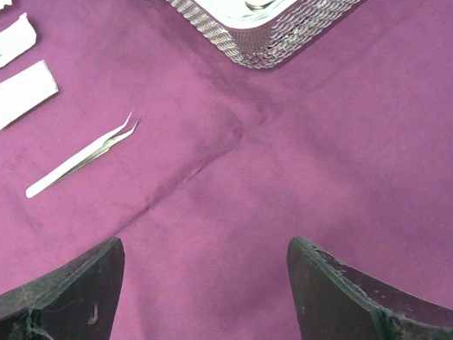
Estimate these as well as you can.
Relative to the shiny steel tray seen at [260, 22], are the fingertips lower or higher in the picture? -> lower
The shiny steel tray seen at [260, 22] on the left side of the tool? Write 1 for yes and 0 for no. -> 0
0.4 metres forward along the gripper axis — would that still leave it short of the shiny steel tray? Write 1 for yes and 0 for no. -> 0
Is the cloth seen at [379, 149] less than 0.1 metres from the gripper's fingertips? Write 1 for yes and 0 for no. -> 0
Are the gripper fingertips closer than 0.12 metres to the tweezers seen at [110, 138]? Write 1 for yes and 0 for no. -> 0
